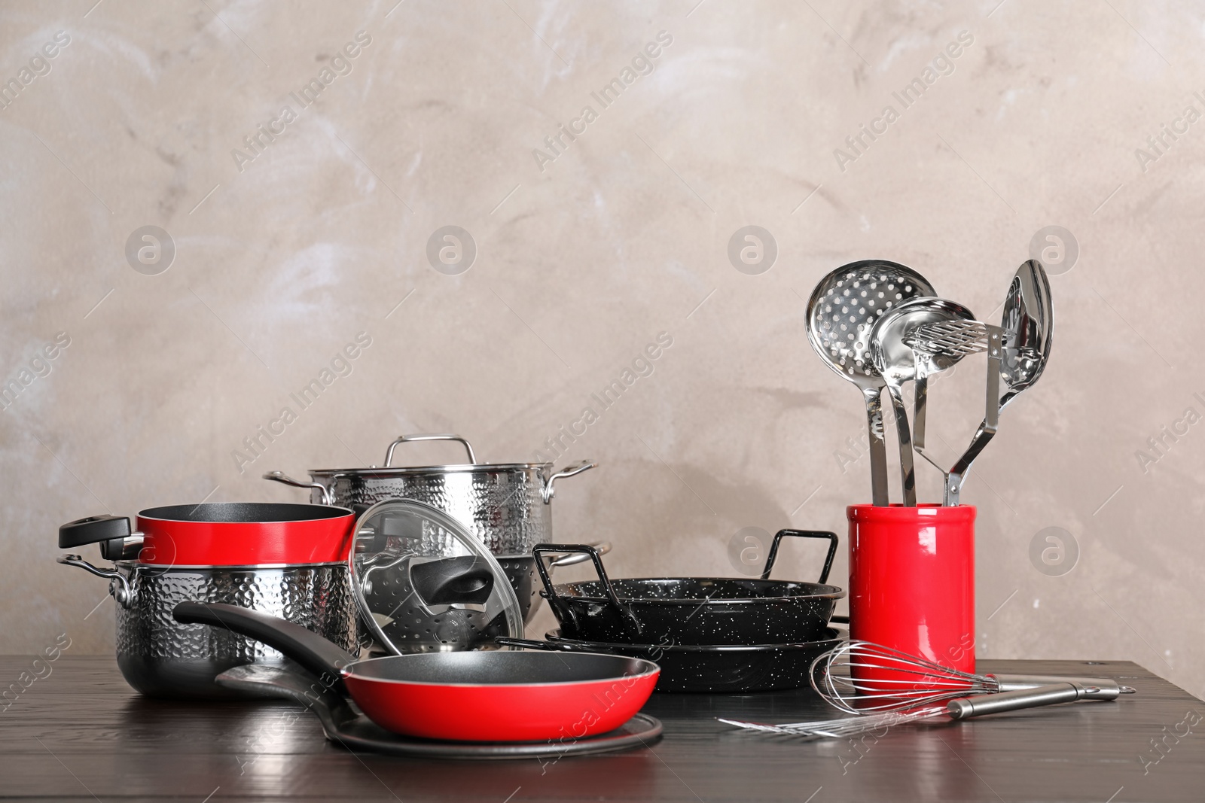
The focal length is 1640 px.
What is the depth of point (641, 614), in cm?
131.5
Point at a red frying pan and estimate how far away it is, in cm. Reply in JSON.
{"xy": [459, 682], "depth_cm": 119.0}
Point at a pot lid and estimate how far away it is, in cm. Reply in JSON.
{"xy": [428, 582], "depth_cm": 147.3}
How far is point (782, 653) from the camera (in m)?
1.328
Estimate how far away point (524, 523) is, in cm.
162.7
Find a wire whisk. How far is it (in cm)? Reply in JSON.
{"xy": [922, 690], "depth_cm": 130.1}
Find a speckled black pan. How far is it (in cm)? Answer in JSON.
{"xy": [710, 662], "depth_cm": 131.5}
